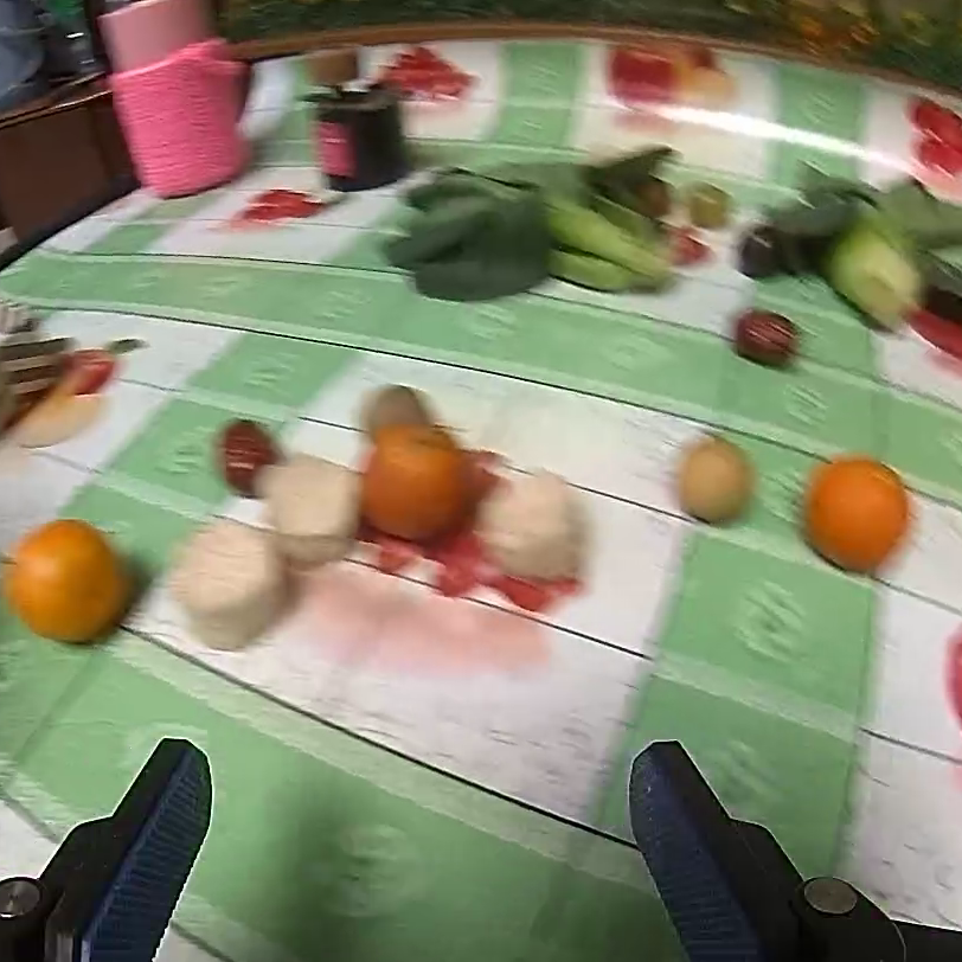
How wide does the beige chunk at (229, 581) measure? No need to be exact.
3 centimeters
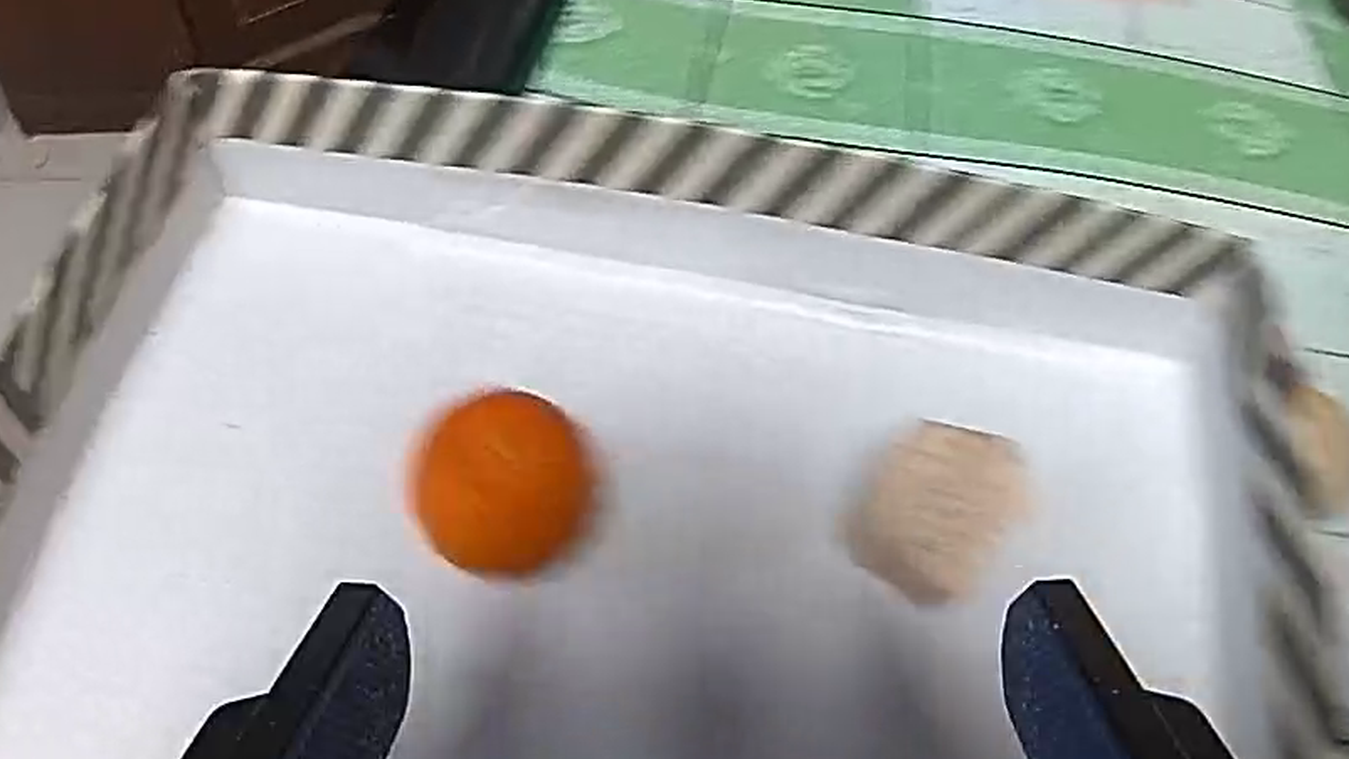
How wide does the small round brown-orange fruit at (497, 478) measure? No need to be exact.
3 centimeters
